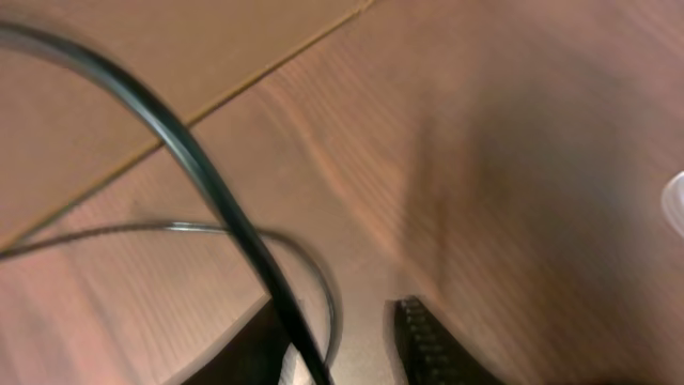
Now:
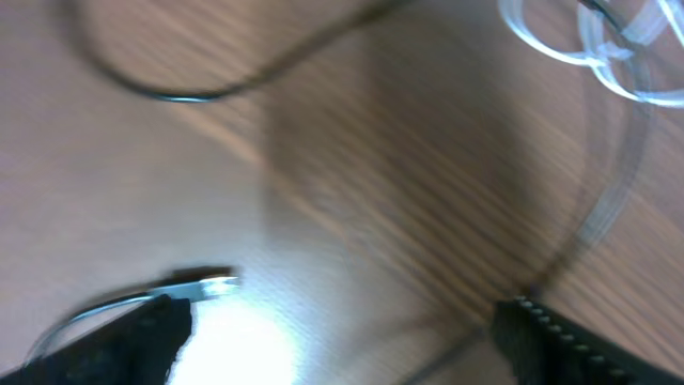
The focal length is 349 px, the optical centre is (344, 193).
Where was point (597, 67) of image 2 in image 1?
out of view
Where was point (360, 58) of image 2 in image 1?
[538, 231]
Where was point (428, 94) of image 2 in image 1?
[598, 278]
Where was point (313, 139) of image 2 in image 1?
[485, 293]
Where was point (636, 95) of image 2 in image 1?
out of view
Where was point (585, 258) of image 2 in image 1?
out of view
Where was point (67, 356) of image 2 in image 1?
on the gripper
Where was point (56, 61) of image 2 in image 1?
[301, 185]
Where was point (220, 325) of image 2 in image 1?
out of view
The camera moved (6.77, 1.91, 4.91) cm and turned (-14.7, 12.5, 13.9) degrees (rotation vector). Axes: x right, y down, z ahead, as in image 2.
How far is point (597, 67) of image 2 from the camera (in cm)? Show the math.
Match in image 1: out of view, so can't triangulate
Depth by eye ≈ 24.1 cm
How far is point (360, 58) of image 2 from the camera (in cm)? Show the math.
Match in image 1: (538, 231)
Lens distortion: small
With the camera's turn undone = (538, 231) rotated by (14.7, -12.5, -13.9) degrees = (444, 106)
Disparity in x = 444 - 360 = 84 px
Pixels from centre = 444 - 344 = 100 px
Depth = (focal length × move right - pixels from centre × move ahead) / disparity = (349 × 6.77 - 100 × 4.91) / 84 = (2362.73 - 491) / 84 = 1871.73 / 84 = 22.3 cm
